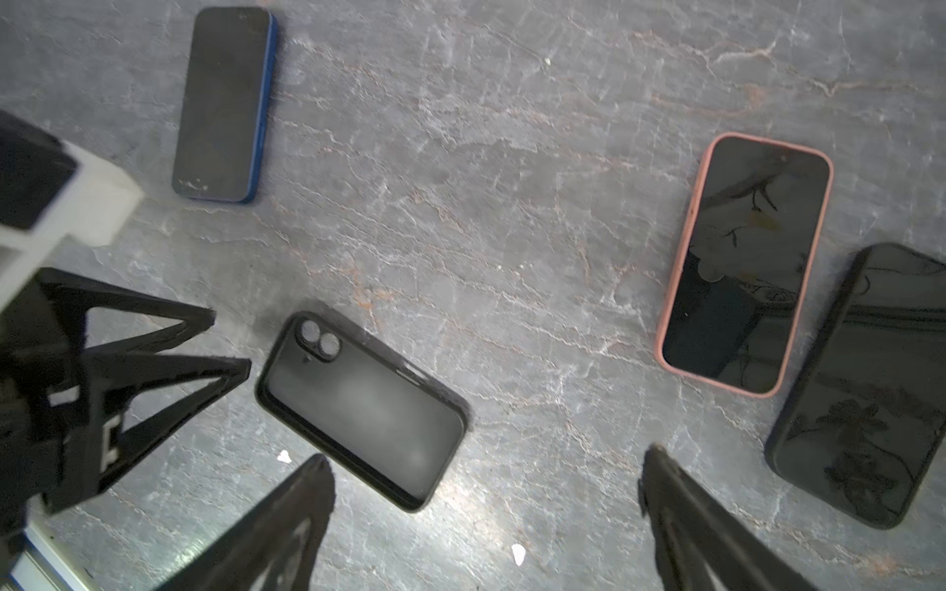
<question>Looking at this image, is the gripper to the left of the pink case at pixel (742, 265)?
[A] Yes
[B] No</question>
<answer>[A]</answer>
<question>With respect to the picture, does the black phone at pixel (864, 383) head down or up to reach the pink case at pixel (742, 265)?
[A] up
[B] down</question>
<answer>[A]</answer>
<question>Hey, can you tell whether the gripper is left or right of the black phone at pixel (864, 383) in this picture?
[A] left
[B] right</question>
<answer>[A]</answer>
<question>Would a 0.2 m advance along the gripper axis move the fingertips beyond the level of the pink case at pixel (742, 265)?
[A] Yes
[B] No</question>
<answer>[A]</answer>
